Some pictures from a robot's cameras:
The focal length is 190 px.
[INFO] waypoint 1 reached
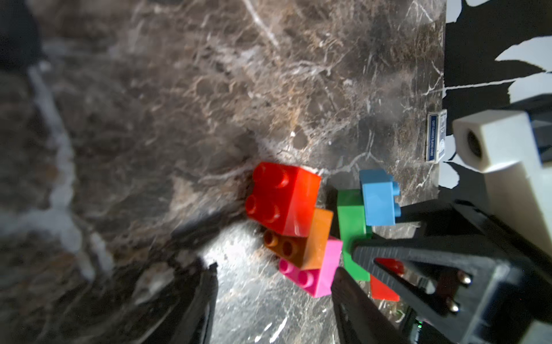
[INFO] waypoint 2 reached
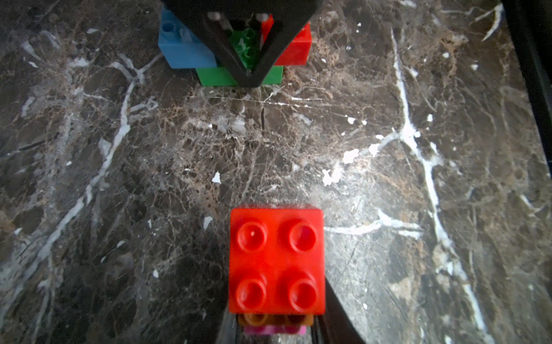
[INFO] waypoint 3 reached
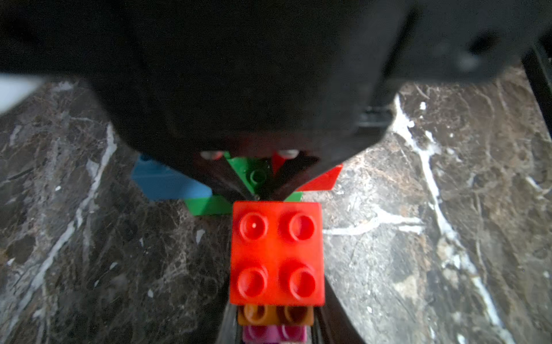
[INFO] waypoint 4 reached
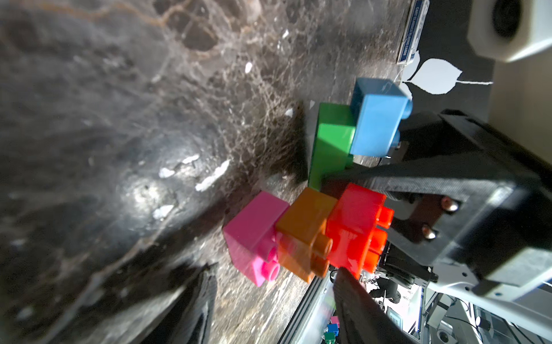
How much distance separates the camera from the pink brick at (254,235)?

90 millimeters

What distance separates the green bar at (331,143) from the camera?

110 millimeters

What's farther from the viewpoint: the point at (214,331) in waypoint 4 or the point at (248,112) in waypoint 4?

the point at (214,331) in waypoint 4

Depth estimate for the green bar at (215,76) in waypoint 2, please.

146 millimeters

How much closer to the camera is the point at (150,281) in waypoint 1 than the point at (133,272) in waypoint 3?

36 millimeters

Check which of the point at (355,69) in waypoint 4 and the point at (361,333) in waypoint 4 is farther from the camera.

the point at (355,69) in waypoint 4

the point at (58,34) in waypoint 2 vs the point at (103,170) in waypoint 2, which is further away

the point at (58,34) in waypoint 2

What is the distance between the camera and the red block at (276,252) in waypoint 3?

64 millimeters

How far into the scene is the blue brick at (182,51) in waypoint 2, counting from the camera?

125 millimeters

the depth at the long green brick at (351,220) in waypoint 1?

150 millimeters

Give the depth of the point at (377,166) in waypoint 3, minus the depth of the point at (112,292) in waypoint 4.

78 millimeters

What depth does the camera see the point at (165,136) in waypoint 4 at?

61 millimeters

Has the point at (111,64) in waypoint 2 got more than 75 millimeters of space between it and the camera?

yes

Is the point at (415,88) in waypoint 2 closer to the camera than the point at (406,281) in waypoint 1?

no

